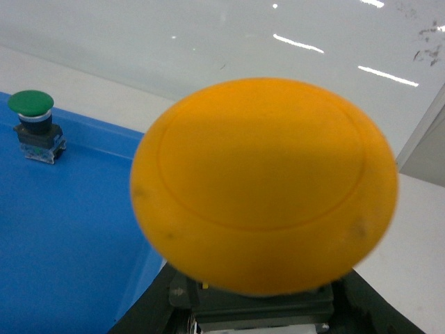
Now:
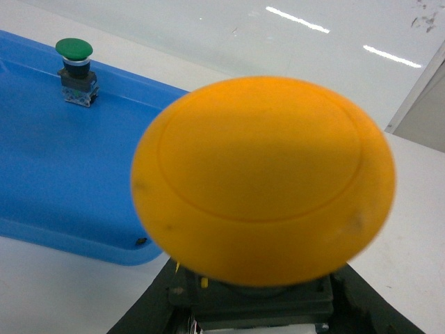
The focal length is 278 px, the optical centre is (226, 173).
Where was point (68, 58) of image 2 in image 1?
[25, 115]
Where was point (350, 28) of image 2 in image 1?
[347, 62]
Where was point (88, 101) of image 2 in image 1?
[52, 158]
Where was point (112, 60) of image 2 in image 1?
[88, 103]
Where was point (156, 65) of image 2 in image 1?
[138, 107]
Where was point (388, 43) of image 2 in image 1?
[389, 77]
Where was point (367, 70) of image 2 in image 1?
[368, 105]
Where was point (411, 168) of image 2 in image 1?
[423, 213]
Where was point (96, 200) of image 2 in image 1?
[47, 287]
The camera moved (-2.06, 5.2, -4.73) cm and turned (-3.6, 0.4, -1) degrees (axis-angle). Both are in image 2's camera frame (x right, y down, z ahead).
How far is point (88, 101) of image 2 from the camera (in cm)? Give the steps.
Match in image 1: (52, 158)
Lens distortion: small
Without the rotation = (52, 158) rotated by (3.6, -0.4, 1) degrees = (49, 137)
Disparity in x = 49 - 88 = -39 px
Pixels from centre = 49 - 226 = -177 px
Depth = (focal length · move right - pixels from centre · move ahead) / disparity = (278 · (-2.06) - (-177) · (-4.73)) / (-39) = (-572.68 - 837.21) / (-39) = -1409.89 / (-39) = 36.2 cm
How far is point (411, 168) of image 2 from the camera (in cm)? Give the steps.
Match in image 1: (423, 213)
Lens distortion: small
Without the rotation = (423, 213) rotated by (3.6, -0.4, 1) degrees = (418, 199)
Disparity in y = 199 - 168 = 31 px
Pixels from centre = 199 - 173 = 26 px
Depth = (focal length · move down - pixels from centre · move ahead) / disparity = (278 · 5.2 - 26 · (-4.73)) / 31 = (1445.6 - (-122.98)) / 31 = 1568.58 / 31 = 50.6 cm
